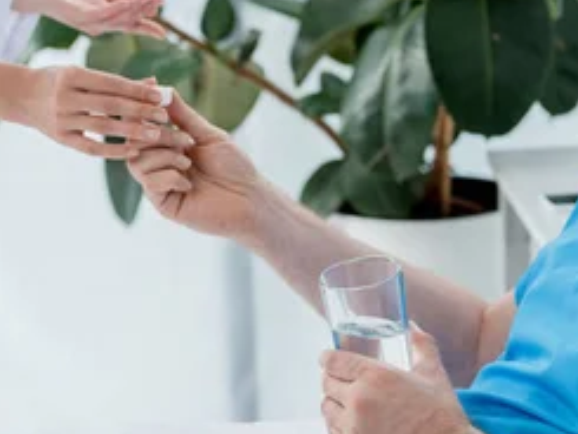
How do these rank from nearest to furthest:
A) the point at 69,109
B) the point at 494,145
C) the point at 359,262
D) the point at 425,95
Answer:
the point at 359,262
the point at 69,109
the point at 425,95
the point at 494,145

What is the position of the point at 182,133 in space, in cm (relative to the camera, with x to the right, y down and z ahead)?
(-12, -10, 196)

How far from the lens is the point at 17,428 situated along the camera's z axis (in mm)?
3384

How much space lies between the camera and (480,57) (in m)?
2.52

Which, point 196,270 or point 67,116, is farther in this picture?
point 196,270

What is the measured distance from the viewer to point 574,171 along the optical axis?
2.77m

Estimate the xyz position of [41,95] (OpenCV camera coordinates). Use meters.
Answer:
(-0.27, -0.13, 1.86)

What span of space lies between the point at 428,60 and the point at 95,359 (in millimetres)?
1152

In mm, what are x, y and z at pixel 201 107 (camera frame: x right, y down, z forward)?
(-149, -187, 2871)

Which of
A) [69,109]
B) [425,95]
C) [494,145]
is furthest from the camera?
[494,145]

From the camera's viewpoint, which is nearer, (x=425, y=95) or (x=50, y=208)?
(x=425, y=95)

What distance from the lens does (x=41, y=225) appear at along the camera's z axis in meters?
3.28

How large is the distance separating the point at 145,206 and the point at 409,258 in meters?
0.65

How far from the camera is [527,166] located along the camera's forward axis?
9.23 feet

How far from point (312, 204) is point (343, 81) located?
221mm

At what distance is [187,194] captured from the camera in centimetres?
198

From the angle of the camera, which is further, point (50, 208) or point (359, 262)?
point (50, 208)

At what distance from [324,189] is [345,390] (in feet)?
4.53

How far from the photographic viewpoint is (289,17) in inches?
122

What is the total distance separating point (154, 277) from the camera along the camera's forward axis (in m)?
3.34

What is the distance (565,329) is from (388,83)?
1098 millimetres

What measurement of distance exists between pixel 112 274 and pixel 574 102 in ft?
3.47

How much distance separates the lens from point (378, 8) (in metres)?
2.72
